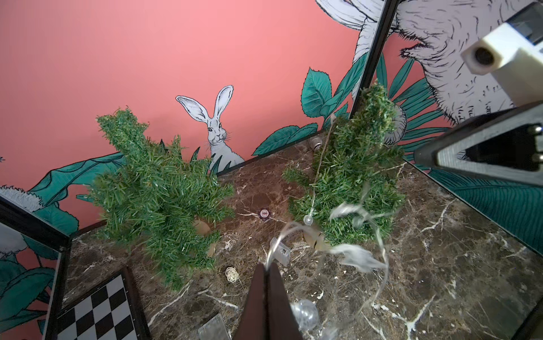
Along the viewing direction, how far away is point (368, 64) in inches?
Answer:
30.9 inches
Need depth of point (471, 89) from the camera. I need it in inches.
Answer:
21.7 inches
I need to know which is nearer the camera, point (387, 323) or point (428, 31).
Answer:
point (387, 323)
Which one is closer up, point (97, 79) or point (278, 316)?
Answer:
point (278, 316)
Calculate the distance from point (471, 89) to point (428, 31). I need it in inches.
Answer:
8.3 inches
